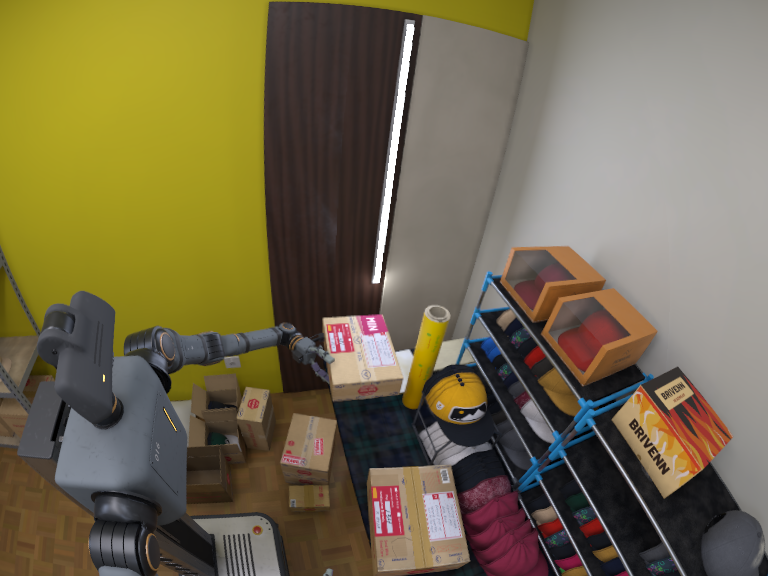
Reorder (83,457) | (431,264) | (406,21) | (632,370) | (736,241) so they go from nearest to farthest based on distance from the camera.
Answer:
(83,457) < (736,241) < (632,370) < (406,21) < (431,264)

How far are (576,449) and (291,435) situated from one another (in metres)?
1.32

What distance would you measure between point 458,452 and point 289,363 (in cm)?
120.6

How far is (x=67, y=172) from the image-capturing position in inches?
40.26

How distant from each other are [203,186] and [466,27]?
1212mm

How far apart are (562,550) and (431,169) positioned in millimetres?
1513

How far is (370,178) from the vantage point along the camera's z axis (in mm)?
1461

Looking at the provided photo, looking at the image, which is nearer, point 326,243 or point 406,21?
point 406,21

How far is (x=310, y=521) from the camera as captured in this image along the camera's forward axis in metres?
1.52

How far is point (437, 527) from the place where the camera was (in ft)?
2.74

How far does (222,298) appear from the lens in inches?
63.79

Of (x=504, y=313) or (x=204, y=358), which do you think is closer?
(x=204, y=358)

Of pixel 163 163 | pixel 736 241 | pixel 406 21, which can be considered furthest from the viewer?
pixel 163 163

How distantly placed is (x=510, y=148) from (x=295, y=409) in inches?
72.57

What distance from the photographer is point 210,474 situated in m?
1.62

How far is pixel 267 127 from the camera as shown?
1.21 meters

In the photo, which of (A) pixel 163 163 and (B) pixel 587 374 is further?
(A) pixel 163 163

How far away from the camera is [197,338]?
882mm

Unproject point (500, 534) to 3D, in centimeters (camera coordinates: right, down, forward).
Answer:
(33.7, 71.2, 84.7)

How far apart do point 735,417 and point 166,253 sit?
6.889 ft

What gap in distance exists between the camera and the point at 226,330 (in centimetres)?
174.1

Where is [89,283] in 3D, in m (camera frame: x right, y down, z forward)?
(-1.398, -0.021, 1.333)

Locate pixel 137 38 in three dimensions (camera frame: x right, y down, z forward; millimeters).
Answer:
(-861, -871, 851)
